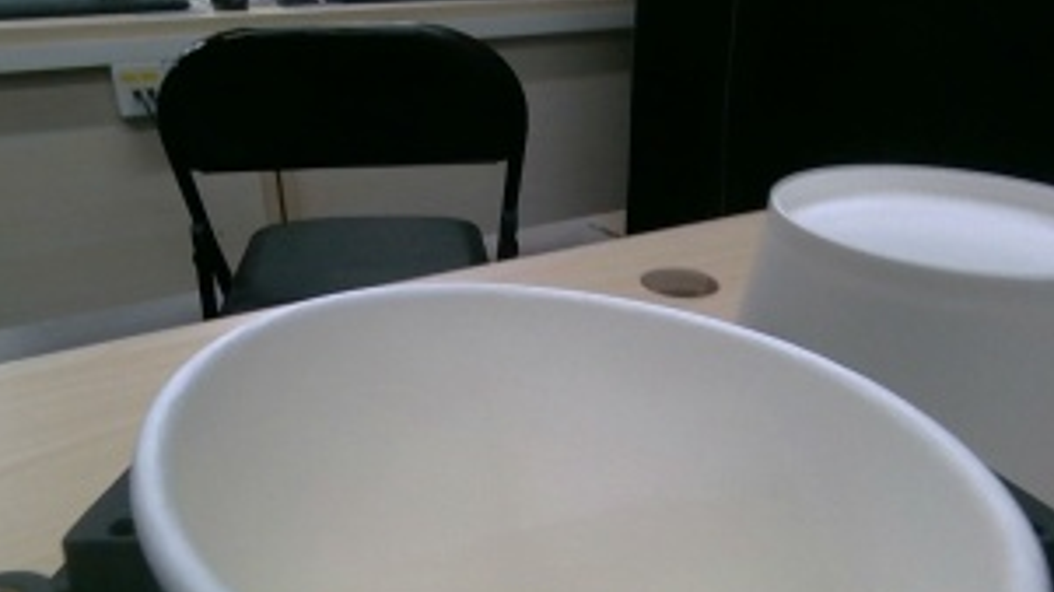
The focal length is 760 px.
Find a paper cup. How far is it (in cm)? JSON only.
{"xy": [586, 562], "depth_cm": 10.1}
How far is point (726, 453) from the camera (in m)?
0.095
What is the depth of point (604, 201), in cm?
180.2
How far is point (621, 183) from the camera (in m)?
1.793
